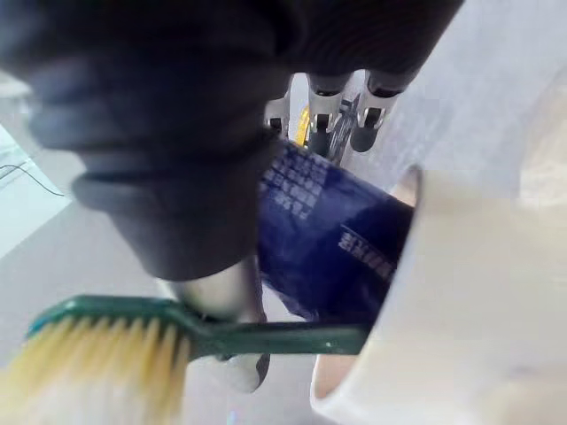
Measured from the camera, the surface at [182, 224] is 56 mm away.
Between the dark blue toothpaste tube located at [330, 232] and the surface at [428, 60], the one closer to the camera is the dark blue toothpaste tube located at [330, 232].
In camera coordinates, the surface at [89, 74] has a depth of 39 mm.
The distance between the lens and the surface at [423, 386] is 65 mm.
Relative to the camera, the surface at [329, 92] sits at a depth of 113 mm.
The range from the camera to the surface at [400, 47] is 61 mm.
Seen from the camera, the surface at [357, 239] lies at a depth of 92 mm.
